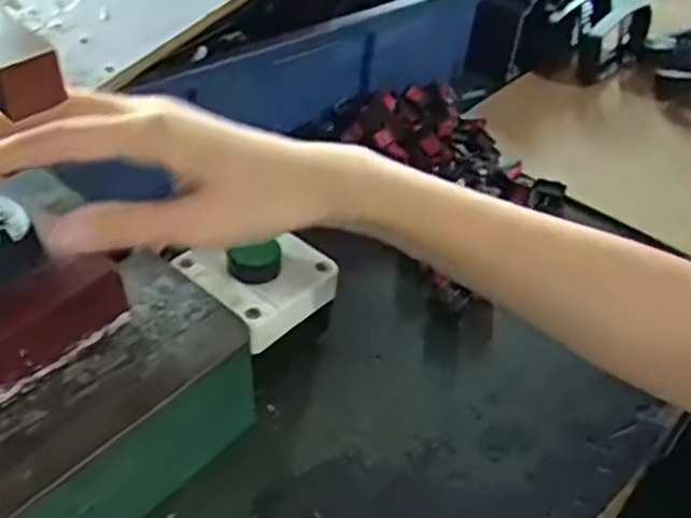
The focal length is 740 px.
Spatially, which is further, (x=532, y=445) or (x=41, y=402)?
(x=532, y=445)

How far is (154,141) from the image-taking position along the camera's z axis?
0.954 ft

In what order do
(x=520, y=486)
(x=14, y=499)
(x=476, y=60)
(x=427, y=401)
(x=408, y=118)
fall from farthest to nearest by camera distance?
(x=476, y=60)
(x=408, y=118)
(x=427, y=401)
(x=520, y=486)
(x=14, y=499)

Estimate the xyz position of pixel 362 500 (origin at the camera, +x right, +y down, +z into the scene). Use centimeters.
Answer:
(0.8, 11.6, 35.4)

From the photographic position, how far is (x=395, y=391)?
0.403 m

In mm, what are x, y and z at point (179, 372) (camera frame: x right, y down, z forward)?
(-74, 51, 328)

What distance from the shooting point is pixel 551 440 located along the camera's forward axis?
38.8 centimetres

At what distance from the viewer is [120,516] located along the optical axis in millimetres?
319

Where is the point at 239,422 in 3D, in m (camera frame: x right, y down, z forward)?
(-0.052, 0.081, 0.361)

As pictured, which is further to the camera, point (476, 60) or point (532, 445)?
point (476, 60)

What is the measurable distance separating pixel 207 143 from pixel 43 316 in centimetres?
10.0

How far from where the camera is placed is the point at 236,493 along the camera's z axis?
35.2 cm

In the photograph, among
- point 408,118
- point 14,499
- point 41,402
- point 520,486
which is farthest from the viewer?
point 408,118

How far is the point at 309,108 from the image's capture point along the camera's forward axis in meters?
0.546

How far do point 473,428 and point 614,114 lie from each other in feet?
1.117

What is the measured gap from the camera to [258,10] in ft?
1.643

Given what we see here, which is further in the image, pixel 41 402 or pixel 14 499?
pixel 41 402

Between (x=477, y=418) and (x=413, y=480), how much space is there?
55 mm

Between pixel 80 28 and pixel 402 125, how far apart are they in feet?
0.800

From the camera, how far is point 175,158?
0.296m

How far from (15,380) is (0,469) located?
3.6 centimetres

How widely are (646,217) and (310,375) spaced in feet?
1.190

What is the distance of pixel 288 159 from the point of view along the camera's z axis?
31.0 centimetres
